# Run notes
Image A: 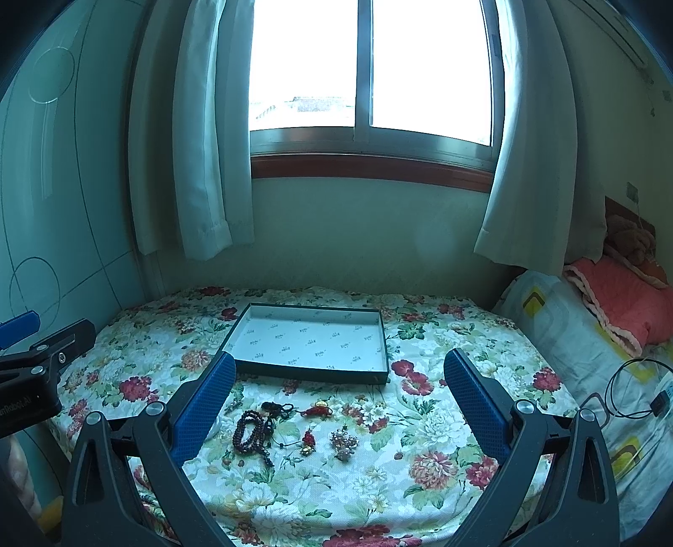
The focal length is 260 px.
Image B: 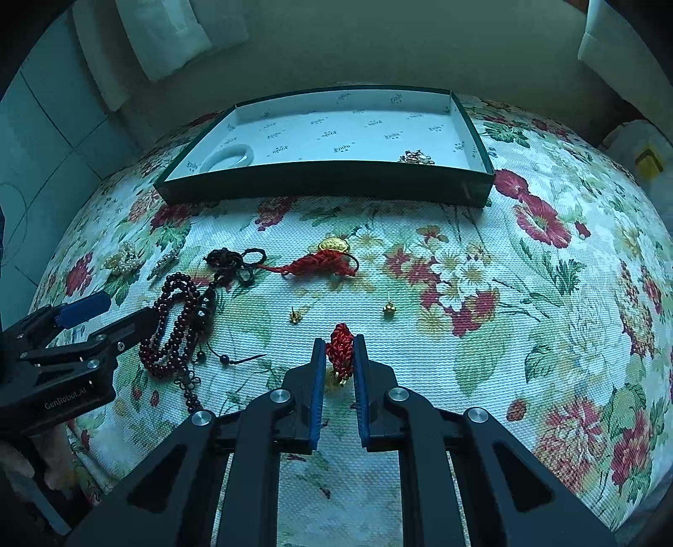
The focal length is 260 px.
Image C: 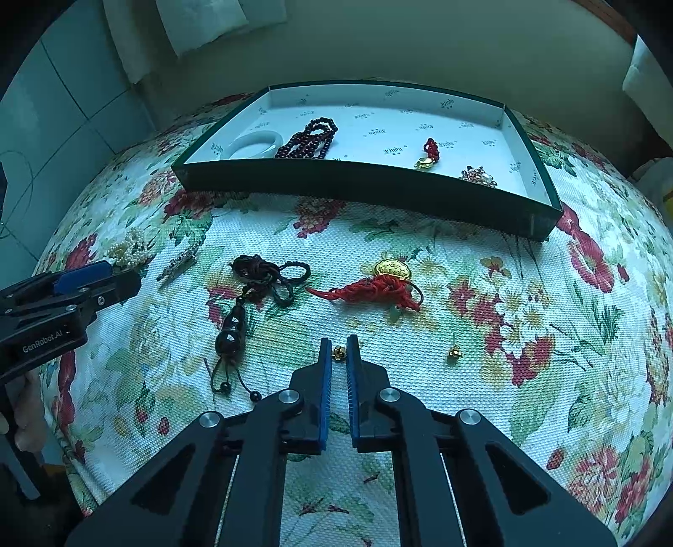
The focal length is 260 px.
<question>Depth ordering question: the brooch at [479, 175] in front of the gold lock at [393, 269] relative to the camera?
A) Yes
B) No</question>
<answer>B)</answer>
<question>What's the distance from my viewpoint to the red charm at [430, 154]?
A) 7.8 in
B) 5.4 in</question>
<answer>A)</answer>
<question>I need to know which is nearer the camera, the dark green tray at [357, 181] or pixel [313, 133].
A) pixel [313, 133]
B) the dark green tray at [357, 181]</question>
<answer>B)</answer>
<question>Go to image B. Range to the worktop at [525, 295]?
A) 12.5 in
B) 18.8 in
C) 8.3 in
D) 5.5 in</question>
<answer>D)</answer>
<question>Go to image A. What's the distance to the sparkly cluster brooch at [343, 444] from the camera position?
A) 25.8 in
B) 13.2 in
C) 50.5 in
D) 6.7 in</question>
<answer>B)</answer>
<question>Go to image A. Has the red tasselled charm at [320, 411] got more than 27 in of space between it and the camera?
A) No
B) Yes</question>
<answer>A)</answer>
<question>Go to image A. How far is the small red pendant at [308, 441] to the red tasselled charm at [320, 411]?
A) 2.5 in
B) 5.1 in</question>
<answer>A)</answer>
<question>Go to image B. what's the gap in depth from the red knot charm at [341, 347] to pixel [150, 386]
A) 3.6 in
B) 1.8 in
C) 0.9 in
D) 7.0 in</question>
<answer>C)</answer>
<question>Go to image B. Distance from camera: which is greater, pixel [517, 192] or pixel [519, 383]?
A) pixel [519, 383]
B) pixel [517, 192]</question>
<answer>B)</answer>
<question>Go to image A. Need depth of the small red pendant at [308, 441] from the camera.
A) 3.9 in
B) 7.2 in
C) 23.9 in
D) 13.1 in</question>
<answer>D)</answer>
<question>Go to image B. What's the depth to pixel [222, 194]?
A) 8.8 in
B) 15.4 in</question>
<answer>A)</answer>
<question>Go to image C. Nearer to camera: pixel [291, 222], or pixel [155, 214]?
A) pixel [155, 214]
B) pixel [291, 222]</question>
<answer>B)</answer>
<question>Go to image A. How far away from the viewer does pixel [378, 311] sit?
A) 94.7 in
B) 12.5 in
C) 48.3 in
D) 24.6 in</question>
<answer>D)</answer>
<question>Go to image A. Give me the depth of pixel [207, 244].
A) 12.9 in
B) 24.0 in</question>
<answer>B)</answer>
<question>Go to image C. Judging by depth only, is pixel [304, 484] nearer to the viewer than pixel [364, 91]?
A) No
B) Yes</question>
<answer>B)</answer>
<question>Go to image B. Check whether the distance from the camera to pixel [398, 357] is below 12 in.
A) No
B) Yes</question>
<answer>B)</answer>
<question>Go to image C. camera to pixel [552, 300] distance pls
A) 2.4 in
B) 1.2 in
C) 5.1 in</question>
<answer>C)</answer>
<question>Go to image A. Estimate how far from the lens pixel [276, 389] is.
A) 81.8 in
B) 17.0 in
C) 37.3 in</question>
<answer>B)</answer>
